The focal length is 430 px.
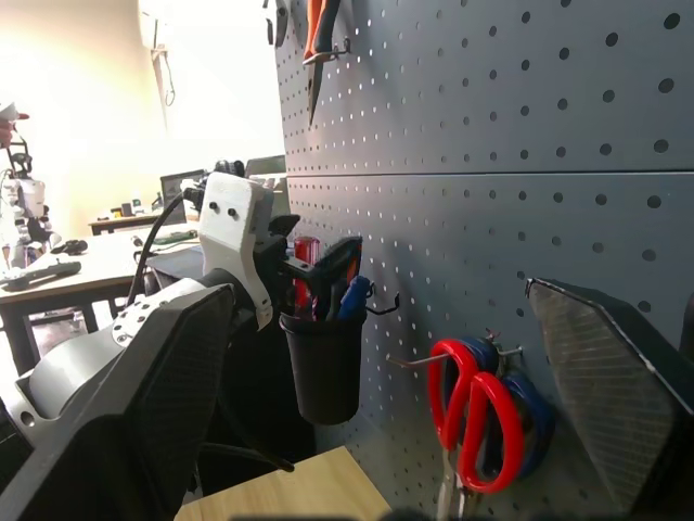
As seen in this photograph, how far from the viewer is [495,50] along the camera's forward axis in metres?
0.241

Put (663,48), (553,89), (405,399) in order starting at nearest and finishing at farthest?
(663,48)
(553,89)
(405,399)

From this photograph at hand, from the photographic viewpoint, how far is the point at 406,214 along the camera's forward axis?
14.07 inches

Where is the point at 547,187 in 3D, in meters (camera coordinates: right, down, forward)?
(0.108, -0.038, 0.223)

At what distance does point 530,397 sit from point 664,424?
194mm

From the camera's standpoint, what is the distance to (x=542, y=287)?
101mm

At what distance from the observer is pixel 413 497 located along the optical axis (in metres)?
0.434

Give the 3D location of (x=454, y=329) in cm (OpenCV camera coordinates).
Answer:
(8.5, 5.2, 31.9)

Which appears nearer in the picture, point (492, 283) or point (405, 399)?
point (492, 283)

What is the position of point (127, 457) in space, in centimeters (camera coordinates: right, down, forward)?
(-3.1, 2.9, 6.2)

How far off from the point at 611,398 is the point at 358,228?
0.382 meters

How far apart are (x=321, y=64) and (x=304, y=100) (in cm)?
8.9

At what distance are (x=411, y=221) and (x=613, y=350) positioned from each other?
28.3 cm

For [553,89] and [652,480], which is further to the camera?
[553,89]

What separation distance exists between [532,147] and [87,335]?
29.7cm

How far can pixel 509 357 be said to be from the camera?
0.266 meters

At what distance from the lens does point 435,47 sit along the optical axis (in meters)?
0.288

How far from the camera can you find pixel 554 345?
3.73 inches

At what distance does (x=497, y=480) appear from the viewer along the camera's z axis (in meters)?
0.228

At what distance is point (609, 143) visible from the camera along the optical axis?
0.625 feet

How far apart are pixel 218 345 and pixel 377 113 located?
12.66 inches

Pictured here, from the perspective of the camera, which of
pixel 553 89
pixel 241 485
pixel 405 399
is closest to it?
pixel 553 89

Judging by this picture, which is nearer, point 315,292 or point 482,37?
point 482,37
